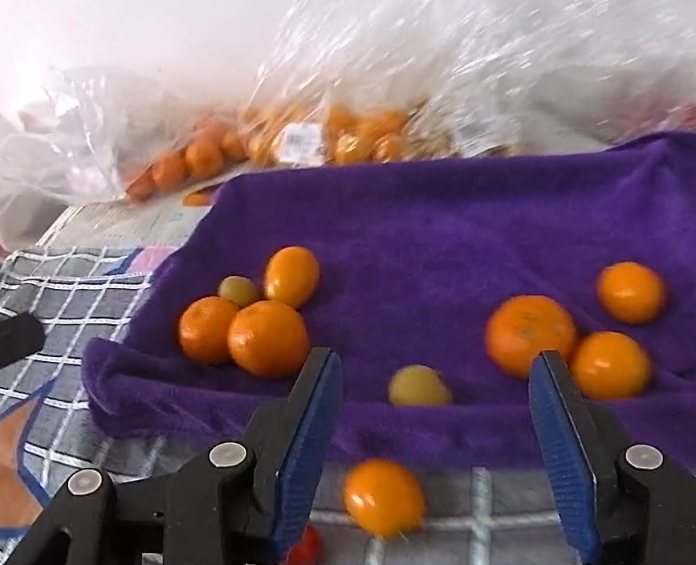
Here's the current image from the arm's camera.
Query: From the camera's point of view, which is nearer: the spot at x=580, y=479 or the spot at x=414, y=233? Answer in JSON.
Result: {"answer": "spot at x=580, y=479"}
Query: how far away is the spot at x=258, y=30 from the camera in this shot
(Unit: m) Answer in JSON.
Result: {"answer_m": 0.475}
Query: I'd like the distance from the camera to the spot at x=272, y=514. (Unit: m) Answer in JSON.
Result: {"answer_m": 0.072}
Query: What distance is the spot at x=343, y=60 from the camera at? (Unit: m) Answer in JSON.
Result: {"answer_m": 0.404}
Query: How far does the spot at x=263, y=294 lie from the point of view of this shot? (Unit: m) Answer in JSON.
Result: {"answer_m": 0.321}
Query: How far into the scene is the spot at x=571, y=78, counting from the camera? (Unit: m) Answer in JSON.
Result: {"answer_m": 0.305}
